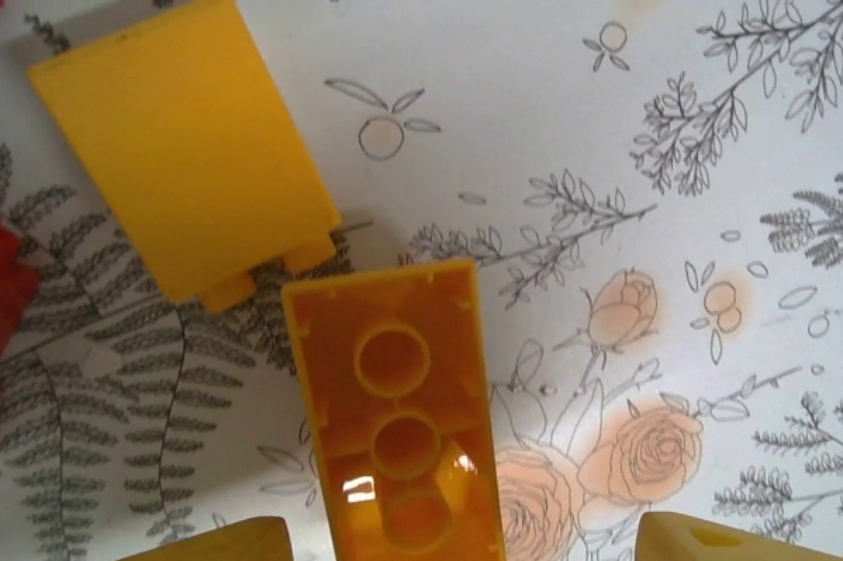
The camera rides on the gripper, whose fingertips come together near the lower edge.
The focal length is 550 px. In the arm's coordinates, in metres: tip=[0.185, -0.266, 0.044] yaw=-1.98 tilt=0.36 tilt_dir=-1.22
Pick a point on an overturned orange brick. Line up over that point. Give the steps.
Overturned orange brick: at (401, 436)
Spot straight below the gripper: (449, 508)
Offset right in the picture: about -0.008 m
Offset up in the picture: about 0.015 m
Picture right, in the arm's axes = (cos(yaw), sin(yaw)) = (cos(-1.98), sin(-1.98)) = (-0.398, -0.917)
Picture up, in the arm's axes = (-sin(yaw), cos(yaw)) = (0.917, -0.398)
Move = offset right * picture right + offset up * picture up = -0.008 * (-0.398, -0.917) + 0.015 * (0.917, -0.398) = (0.017, 0.001) m
Target = tip + move = (0.185, -0.266) + (0.017, 0.001) = (0.202, -0.265) m
Distance to move = sqrt(0.017^2 + 0.001^2) = 0.017 m
Lined up before moving (within 0.02 m)? 0.017 < 0.02, so yes
